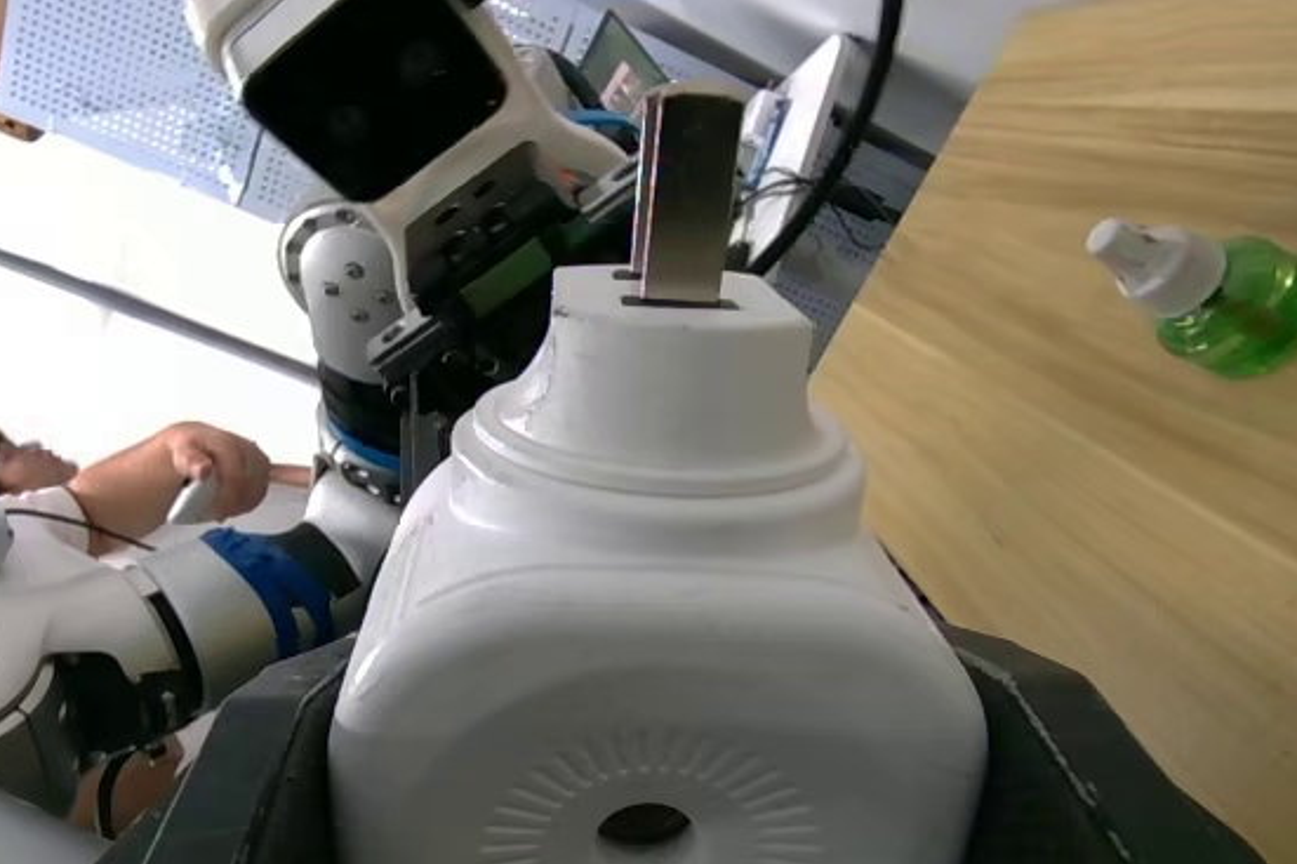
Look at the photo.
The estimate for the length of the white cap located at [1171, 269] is 0.049 m.
